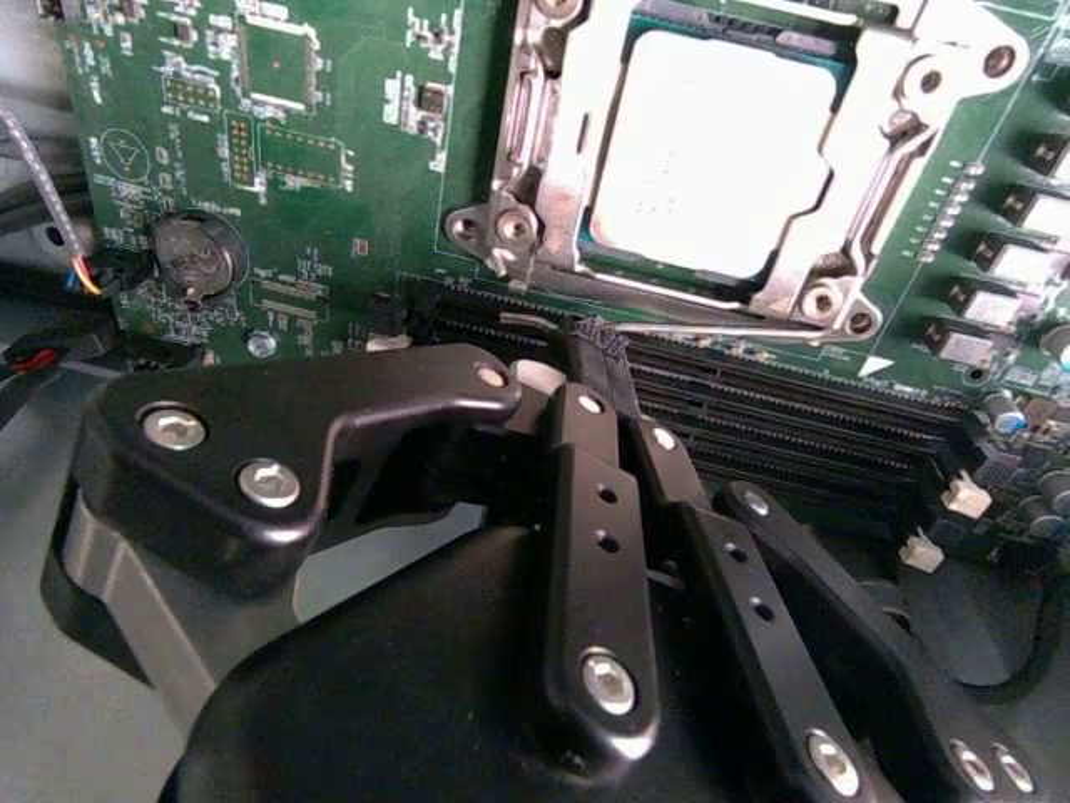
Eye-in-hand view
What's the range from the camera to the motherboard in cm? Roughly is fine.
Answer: approximately 14 cm
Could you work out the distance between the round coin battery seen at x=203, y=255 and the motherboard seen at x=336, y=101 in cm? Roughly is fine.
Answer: approximately 5 cm
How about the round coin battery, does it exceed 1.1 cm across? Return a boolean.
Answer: true
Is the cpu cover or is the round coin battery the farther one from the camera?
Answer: the round coin battery
